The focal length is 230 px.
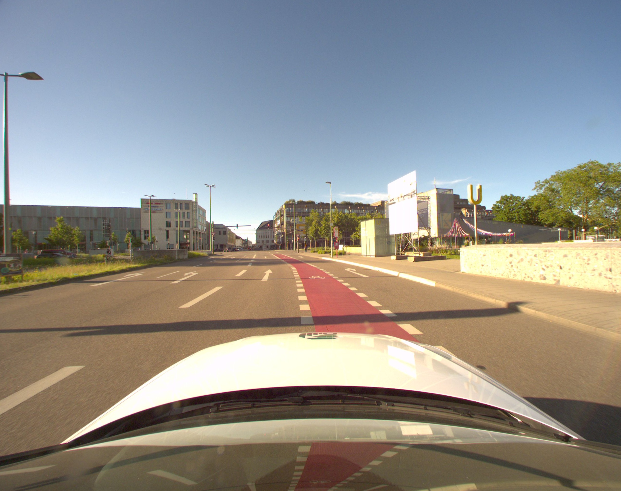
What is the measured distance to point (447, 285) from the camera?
797cm

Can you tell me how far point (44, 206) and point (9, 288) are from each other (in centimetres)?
11020

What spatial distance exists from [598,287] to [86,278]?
63.4ft

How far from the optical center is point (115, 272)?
503 inches

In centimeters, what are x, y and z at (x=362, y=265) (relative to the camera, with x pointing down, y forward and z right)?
(153, 1662, 341)

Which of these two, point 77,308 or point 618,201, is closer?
point 77,308

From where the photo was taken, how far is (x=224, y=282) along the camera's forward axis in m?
9.68

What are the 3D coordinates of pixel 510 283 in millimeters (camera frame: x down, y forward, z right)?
(1339, 7965, 6717)

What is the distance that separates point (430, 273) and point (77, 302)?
1263 centimetres

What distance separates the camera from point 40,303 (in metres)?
6.19

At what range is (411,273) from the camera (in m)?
10.5

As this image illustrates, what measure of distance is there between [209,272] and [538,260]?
1505 cm

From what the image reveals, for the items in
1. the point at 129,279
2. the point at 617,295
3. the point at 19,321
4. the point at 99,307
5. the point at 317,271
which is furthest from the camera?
the point at 317,271

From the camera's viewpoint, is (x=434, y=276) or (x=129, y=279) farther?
(x=129, y=279)

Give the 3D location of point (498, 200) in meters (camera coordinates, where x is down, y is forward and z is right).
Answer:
(-13.77, 74.93, 59.31)

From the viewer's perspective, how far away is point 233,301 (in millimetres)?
6361

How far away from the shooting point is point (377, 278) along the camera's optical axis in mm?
10746

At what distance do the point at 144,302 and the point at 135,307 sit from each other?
0.60 m

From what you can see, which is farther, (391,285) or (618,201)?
(618,201)

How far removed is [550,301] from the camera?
17.7 ft

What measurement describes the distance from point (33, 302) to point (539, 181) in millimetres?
103561

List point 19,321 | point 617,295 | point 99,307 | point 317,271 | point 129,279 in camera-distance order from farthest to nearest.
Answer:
point 317,271
point 129,279
point 617,295
point 99,307
point 19,321

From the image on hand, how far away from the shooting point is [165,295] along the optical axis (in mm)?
7261
